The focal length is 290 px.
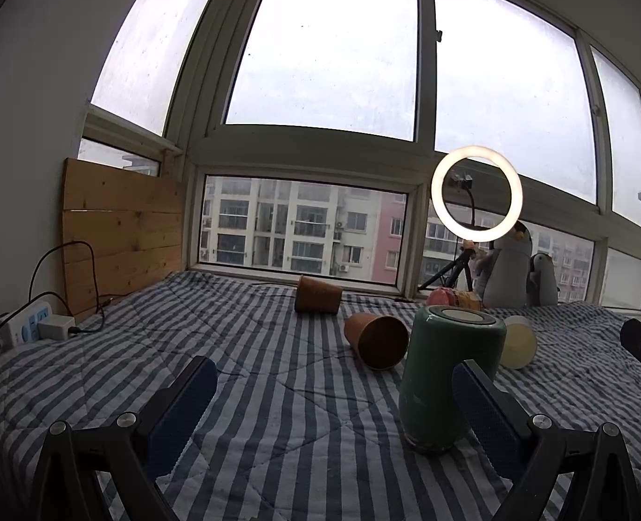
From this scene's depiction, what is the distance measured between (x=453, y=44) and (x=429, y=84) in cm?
27.7

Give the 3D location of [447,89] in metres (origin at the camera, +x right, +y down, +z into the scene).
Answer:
(0.421, -0.590, 0.785)

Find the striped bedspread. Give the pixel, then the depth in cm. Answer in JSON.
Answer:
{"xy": [286, 422], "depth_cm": 22.9}

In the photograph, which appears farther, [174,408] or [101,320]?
[101,320]

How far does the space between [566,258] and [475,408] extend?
1.21m

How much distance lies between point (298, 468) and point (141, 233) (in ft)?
2.10

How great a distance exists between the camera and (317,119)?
800mm

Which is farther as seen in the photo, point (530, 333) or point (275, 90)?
point (275, 90)

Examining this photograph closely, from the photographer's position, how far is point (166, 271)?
0.73 metres

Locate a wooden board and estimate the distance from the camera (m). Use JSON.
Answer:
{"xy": [119, 235], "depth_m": 0.516}

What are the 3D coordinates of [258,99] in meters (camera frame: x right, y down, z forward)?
(-0.202, -0.514, 0.797)

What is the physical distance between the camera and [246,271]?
87.5 cm

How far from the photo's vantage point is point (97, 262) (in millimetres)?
447

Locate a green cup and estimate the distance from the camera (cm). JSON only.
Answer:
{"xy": [445, 375], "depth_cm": 18.0}

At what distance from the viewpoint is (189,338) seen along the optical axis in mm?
370

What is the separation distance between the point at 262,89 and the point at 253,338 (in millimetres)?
771

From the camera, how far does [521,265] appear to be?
725 millimetres

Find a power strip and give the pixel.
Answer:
(25, 323)

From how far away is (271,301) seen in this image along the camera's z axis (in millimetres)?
616

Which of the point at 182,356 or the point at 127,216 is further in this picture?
the point at 127,216

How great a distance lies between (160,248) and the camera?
2.287ft
